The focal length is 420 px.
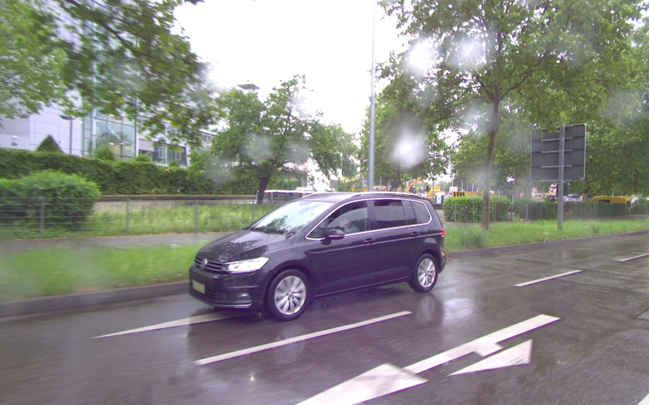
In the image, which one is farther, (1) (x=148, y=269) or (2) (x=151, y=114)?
(2) (x=151, y=114)

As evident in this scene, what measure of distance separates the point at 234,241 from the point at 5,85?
97.5ft

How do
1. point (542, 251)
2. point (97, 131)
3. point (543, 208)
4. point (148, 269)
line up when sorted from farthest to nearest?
point (97, 131), point (543, 208), point (542, 251), point (148, 269)

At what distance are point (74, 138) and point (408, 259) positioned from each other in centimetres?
5434

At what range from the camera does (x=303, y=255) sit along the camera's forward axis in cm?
540

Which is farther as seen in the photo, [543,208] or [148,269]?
[543,208]

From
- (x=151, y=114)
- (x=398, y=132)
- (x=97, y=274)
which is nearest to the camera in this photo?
(x=97, y=274)

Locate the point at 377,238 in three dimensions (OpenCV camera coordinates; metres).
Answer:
(0.80, 0.53, 6.19)

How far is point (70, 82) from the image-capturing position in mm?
7888

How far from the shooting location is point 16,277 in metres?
6.21

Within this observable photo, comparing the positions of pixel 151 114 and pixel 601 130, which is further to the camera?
pixel 601 130

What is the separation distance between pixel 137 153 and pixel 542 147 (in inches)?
1095

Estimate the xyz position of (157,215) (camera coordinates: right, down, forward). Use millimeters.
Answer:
(-7087, 534, 17840)

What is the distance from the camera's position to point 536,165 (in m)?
21.4

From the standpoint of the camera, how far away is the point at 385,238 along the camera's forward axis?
6.34 m

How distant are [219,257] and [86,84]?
467 centimetres

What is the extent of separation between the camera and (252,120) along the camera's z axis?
83.2 feet

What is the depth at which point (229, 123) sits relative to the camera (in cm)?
2891

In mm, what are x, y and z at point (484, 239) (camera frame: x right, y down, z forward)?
(4923, 1099, 12609)

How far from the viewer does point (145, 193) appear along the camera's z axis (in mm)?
26555

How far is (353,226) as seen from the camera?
21.6ft

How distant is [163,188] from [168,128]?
18.4m

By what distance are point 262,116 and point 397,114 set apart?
1188cm
